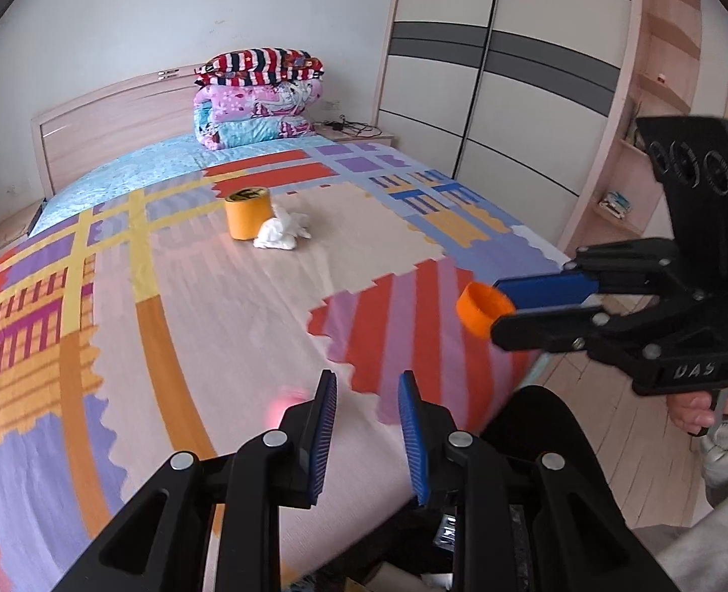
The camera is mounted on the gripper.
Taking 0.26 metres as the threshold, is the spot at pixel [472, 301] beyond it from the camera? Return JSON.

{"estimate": false}

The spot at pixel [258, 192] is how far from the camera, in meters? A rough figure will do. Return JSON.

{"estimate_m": 0.29}

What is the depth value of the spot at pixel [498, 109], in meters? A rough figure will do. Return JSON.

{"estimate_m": 1.45}

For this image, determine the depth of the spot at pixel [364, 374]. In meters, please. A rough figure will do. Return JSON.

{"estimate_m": 0.21}

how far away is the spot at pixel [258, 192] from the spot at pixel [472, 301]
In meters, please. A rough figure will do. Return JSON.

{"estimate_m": 0.25}

